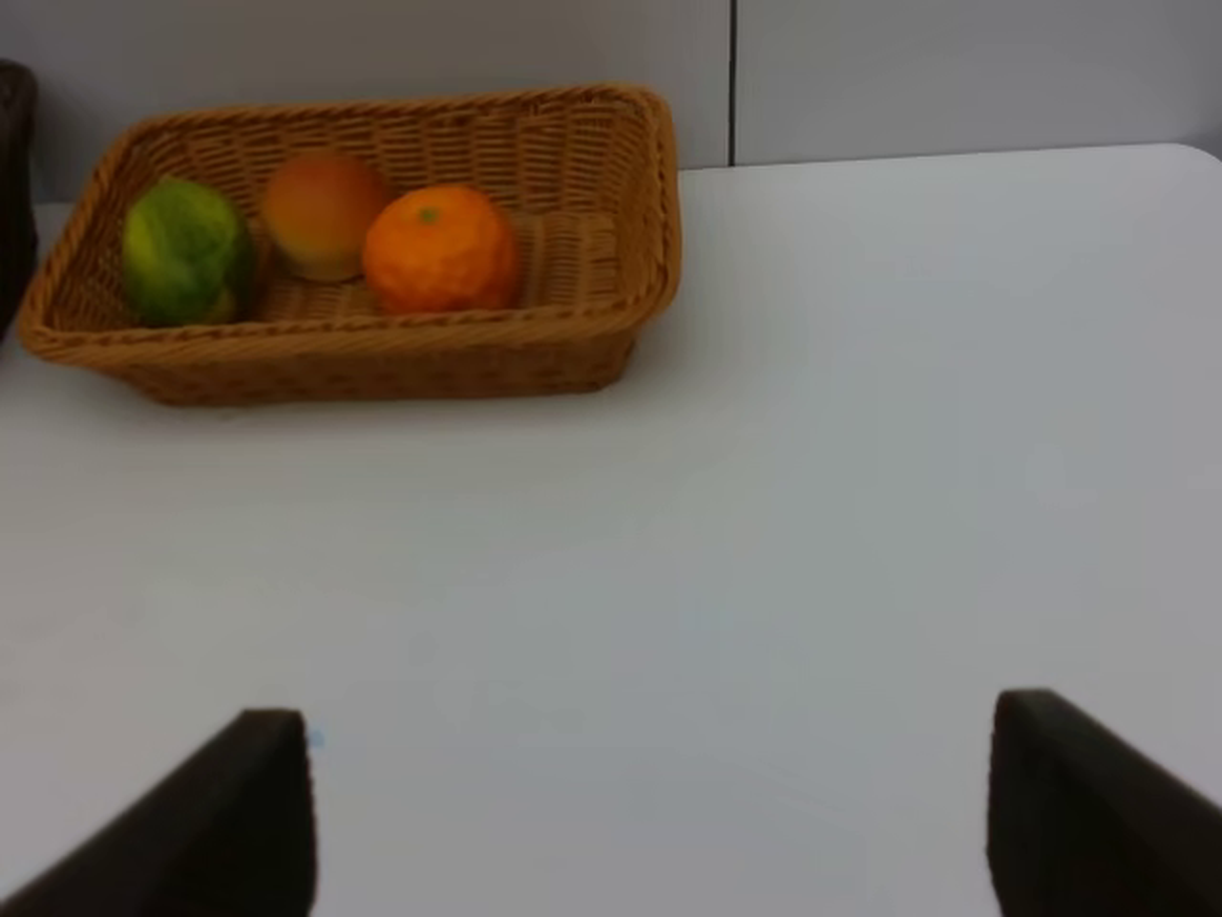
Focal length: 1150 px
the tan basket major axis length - 29.8 centimeters
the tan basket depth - 54.0 centimeters
